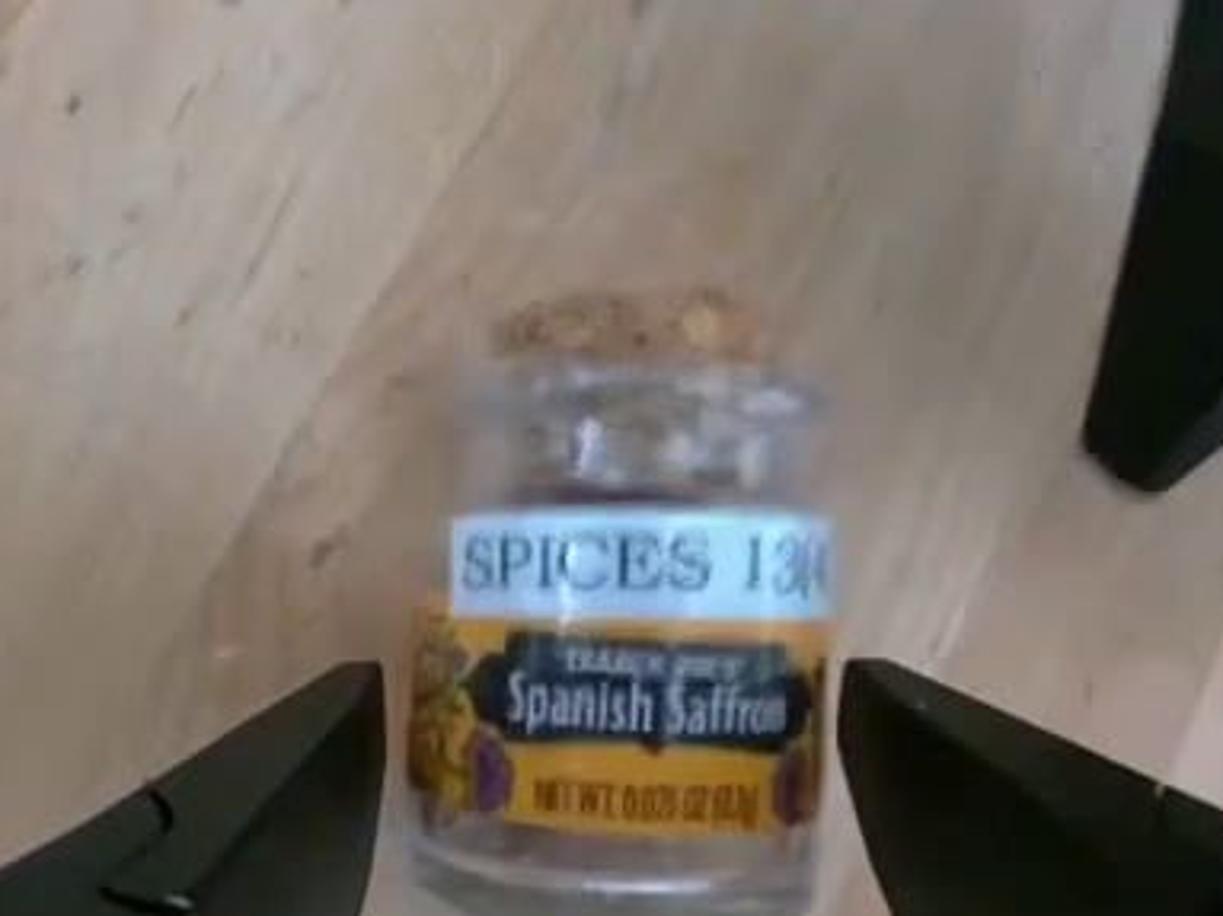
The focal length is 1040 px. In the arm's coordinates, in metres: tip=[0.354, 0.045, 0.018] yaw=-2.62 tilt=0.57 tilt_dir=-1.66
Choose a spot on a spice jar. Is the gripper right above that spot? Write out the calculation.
Spice jar: pixel (614, 738)
Going straight down, the gripper lands at: (610, 697)
Offset right in the image: about -0.008 m
Offset up in the image: about -0.002 m
Image right, in the arm's axes = (cos(yaw), sin(yaw)) = (cos(-2.62), sin(-2.62)) = (-0.867, -0.498)
Image up, in the arm's axes = (-sin(yaw), cos(yaw)) = (0.498, -0.867)
Move = offset right * image right + offset up * image up = -0.008 * (-0.867, -0.498) + (-0.002) * (0.498, -0.867) = (0.006, 0.006) m
Goal = tip + move = (0.354, 0.045) + (0.006, 0.006) = (0.360, 0.051) m
Distance to move = sqrt(0.006^2 + 0.006^2) = 0.008 m
Lined up (within 0.02 m)? 0.008 < 0.02, so yes
